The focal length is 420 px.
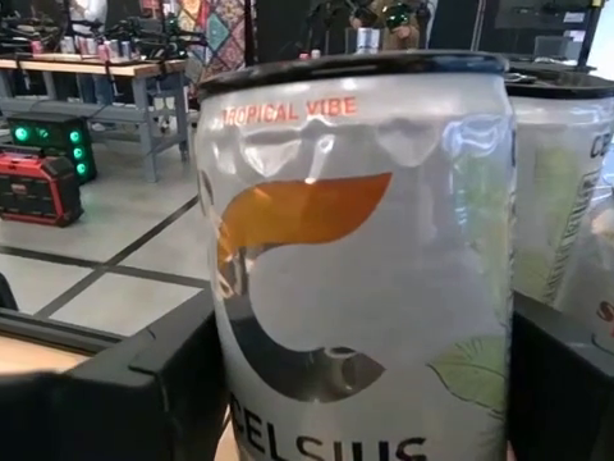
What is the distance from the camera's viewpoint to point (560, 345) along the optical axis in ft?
0.219

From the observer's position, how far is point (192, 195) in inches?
115.21

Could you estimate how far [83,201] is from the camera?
2.777 meters

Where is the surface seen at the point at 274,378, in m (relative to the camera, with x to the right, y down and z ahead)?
(-0.005, 0.025, 0.070)

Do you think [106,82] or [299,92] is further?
[106,82]

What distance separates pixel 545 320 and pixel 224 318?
5.9 centimetres

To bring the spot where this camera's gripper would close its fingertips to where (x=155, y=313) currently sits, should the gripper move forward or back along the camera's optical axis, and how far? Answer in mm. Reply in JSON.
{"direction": "forward", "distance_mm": 1673}

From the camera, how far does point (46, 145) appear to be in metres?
3.061

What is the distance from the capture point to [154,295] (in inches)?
74.54

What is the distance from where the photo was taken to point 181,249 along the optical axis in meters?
2.262

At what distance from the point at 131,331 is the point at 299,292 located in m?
1.804

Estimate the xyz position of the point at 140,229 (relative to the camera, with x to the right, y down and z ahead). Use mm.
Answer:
(-968, -3, 2446)

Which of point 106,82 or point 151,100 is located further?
point 151,100

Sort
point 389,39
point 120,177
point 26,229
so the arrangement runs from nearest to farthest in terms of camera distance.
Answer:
1. point 26,229
2. point 389,39
3. point 120,177

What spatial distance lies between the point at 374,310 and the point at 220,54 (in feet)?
15.387

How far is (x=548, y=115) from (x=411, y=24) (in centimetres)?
334.2

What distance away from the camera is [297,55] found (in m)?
3.329

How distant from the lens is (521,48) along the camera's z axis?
275.0cm

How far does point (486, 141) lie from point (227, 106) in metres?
0.041

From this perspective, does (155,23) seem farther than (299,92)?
Yes

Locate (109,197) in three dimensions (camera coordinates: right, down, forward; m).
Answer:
(-1.335, -0.221, 2.851)

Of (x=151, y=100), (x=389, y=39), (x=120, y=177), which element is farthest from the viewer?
(x=151, y=100)

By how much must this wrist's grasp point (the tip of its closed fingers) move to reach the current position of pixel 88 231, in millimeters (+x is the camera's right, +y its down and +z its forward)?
(-1262, -15, 2308)

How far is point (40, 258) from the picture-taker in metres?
2.154

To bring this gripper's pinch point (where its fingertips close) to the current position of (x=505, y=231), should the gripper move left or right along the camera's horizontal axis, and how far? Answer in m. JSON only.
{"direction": "right", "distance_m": 0.020}

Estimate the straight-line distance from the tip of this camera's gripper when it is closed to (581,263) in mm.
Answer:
75

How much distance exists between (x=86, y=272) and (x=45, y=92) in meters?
2.251
